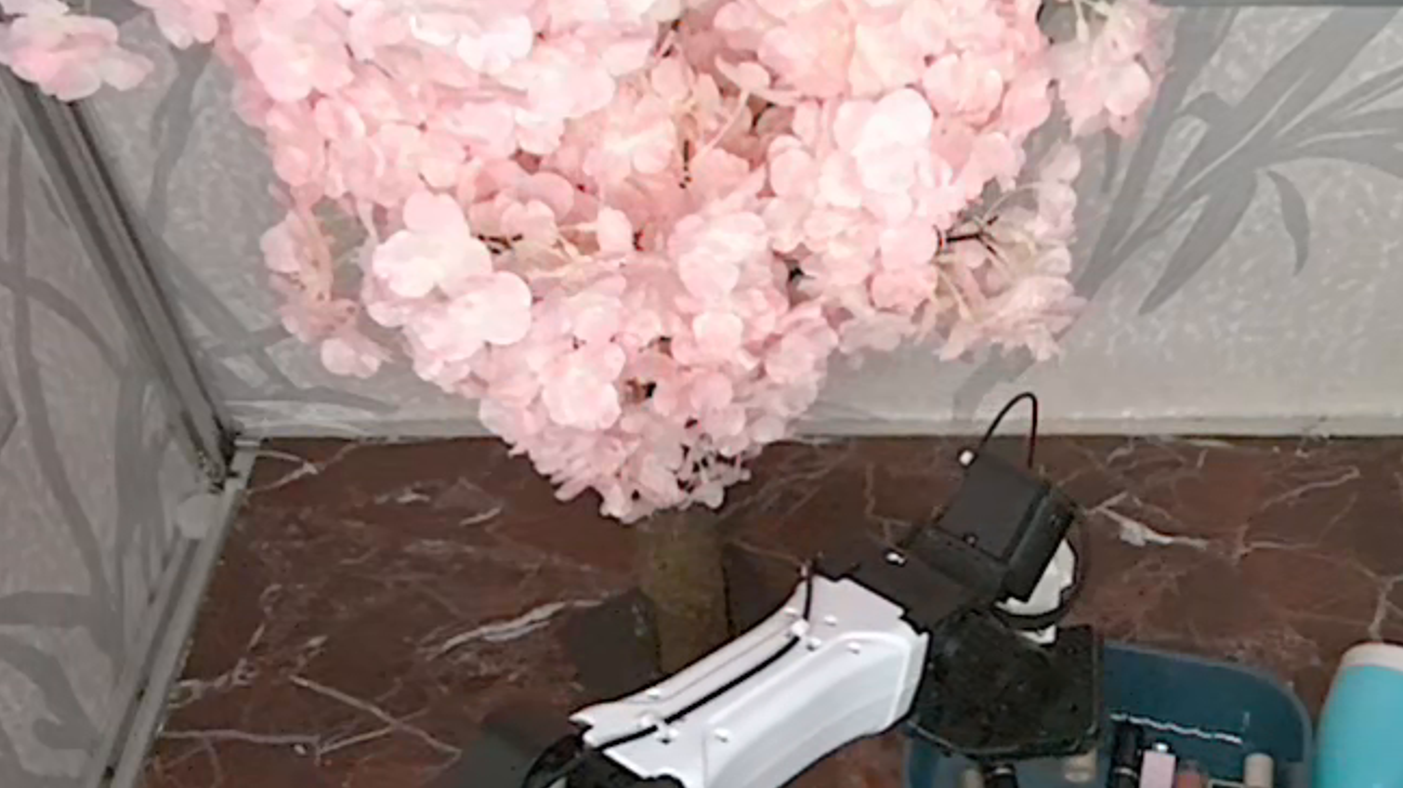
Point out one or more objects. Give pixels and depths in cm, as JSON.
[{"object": "pink cherry blossom tree", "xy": [648, 85], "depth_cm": 68.0}]
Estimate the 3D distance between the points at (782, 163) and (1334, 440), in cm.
67.9
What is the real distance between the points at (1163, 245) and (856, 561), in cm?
51.1
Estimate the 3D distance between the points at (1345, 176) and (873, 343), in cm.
49.2
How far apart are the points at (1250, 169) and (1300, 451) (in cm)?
23.3
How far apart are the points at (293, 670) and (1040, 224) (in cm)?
63.0
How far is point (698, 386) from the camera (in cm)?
73.9
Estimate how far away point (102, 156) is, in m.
1.05
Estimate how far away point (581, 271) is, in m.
0.62
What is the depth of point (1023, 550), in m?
0.81
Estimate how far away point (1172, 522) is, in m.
1.18
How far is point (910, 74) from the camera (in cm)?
65.5
